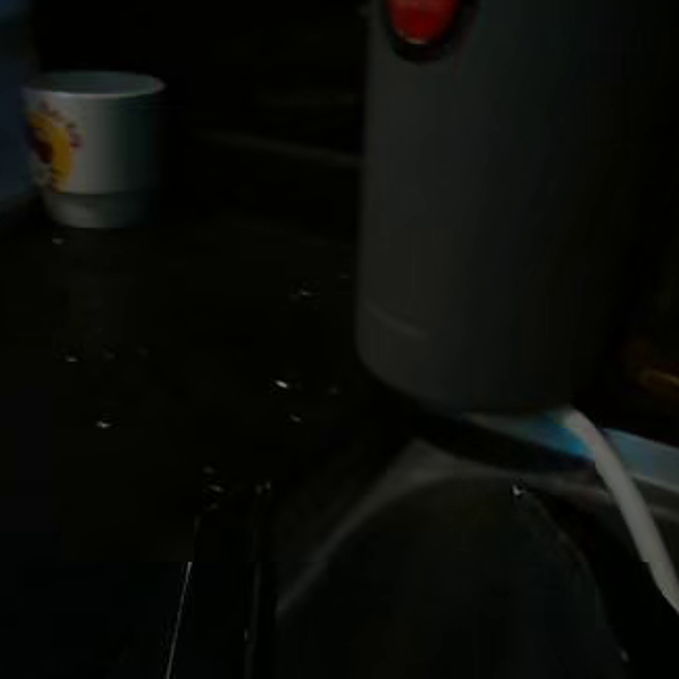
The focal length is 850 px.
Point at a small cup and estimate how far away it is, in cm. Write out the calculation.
Pixel: (92, 122)
Endpoints: (30, 149), (157, 149)
Size in the image = 157 − 30 = 127 px
Physical size ≈ 7.3 cm
Depth = focal length × physical size ÷ size in the image = 850 × 7.3 ÷ 127 = 48.9 cm
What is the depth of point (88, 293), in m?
0.431
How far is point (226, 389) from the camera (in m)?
0.355
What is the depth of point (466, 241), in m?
0.313
